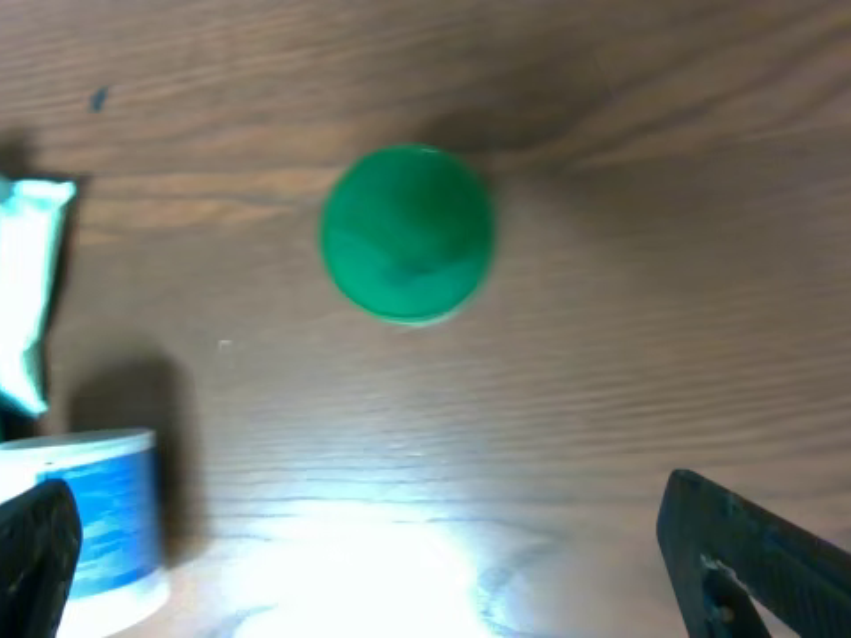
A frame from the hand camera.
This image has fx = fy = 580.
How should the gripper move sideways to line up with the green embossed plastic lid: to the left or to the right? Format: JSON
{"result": "right"}
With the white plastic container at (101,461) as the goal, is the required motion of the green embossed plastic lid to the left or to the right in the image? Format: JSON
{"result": "left"}
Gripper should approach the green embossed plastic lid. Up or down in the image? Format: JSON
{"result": "up"}
